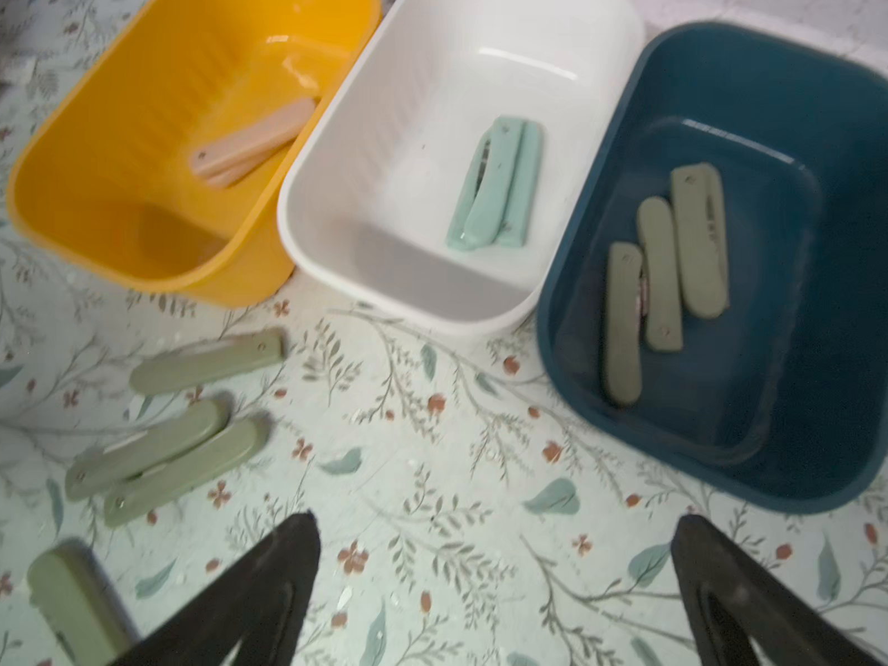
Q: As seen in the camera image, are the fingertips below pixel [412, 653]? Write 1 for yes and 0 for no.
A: 0
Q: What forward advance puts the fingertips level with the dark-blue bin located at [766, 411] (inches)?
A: 4.8 in
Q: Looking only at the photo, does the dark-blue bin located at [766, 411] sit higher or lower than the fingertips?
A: higher
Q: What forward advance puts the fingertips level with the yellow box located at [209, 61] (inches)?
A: 12.1 in
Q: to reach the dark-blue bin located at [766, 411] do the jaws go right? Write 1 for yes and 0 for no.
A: 1
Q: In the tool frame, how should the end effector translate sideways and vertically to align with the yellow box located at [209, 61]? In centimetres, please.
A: left 24.3 cm and up 13.3 cm
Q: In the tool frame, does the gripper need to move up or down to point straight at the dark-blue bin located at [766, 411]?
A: down
